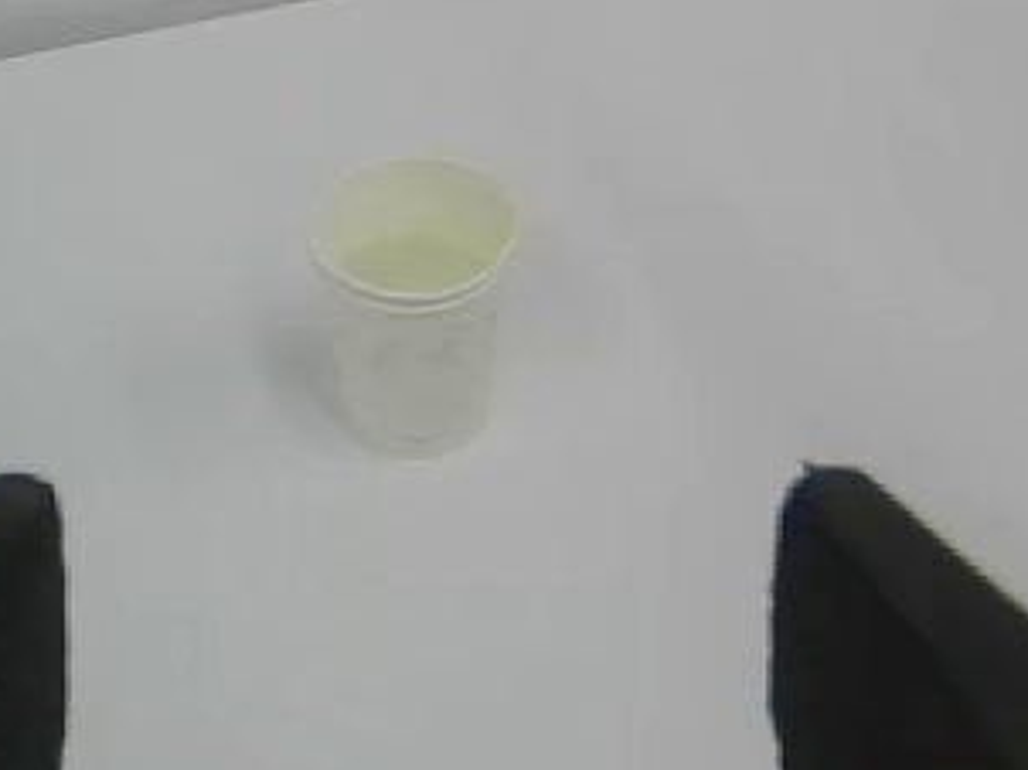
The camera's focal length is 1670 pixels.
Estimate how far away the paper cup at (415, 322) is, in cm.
59.3
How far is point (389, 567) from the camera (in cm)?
55.5
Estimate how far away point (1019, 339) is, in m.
0.631
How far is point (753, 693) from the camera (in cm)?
51.3
